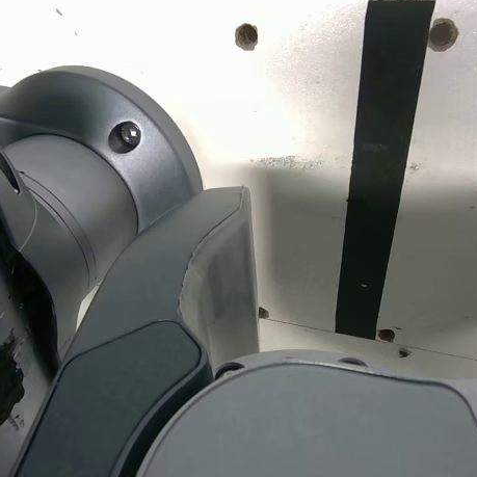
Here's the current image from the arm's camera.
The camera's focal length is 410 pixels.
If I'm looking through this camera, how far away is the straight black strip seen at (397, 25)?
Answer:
12.9 cm
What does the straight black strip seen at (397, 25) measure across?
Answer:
2.0 cm
